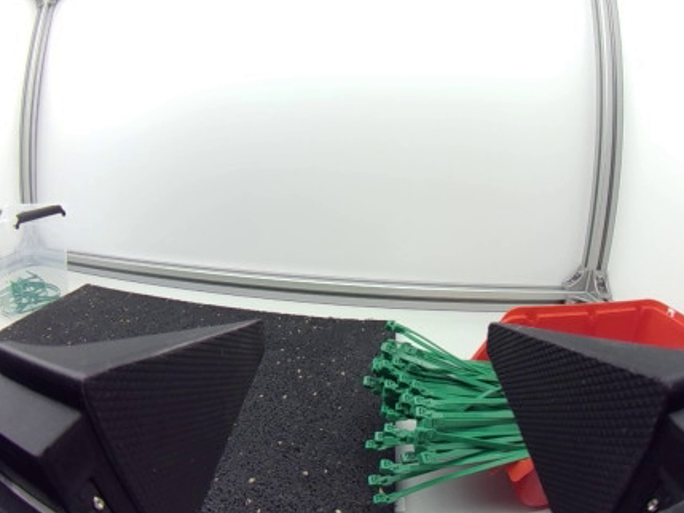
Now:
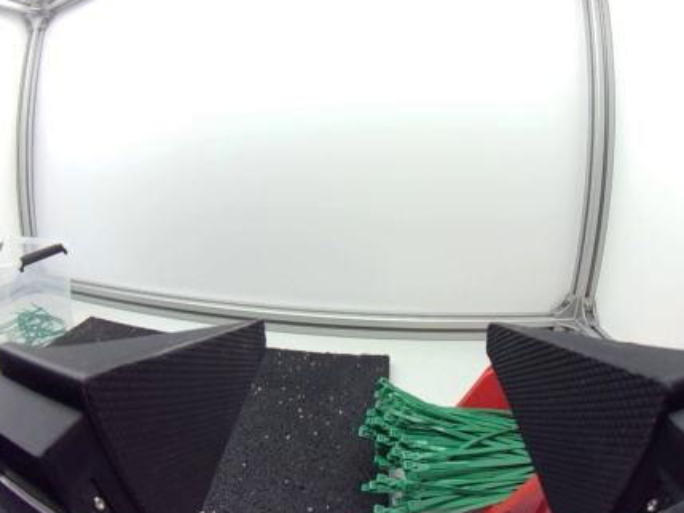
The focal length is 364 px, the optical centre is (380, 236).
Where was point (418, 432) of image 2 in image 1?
[431, 380]
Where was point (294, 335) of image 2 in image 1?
[294, 302]
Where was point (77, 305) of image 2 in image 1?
[73, 275]
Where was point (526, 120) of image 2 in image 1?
[535, 91]
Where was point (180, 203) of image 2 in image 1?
[184, 167]
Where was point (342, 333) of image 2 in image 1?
[344, 302]
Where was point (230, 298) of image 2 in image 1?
[230, 266]
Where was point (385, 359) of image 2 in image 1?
[390, 324]
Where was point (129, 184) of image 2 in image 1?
[133, 149]
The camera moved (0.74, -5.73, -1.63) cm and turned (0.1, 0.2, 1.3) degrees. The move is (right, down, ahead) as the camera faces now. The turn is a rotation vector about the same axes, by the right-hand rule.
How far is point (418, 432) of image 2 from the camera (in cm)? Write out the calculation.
Same point in image 1: (431, 380)
Lens distortion: too large to triangulate
Estimated depth ~ 27.4 cm
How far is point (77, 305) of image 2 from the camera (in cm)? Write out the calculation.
Same point in image 1: (73, 275)
Lens distortion: too large to triangulate
Estimated depth ~ 61.5 cm
